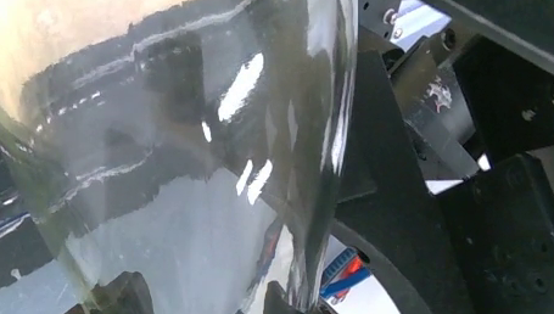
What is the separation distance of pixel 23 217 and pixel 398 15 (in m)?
0.343

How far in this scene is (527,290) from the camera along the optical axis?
0.136 meters

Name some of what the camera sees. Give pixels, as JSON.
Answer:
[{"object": "clear wine bottle", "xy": [178, 141]}]

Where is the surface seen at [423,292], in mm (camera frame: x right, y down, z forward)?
(42, 40, 153)

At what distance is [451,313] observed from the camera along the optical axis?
0.505ft

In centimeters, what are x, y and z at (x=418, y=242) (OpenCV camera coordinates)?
(4.1, 2.6, 15.7)

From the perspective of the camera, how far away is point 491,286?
148mm

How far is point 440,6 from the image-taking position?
0.068 m

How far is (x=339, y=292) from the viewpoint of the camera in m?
0.822

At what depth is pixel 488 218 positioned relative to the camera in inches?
5.70

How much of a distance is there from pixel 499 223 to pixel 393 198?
0.030 m

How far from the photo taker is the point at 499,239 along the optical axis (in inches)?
5.60

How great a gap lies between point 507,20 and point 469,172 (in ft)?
0.862

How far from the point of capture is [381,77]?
172mm
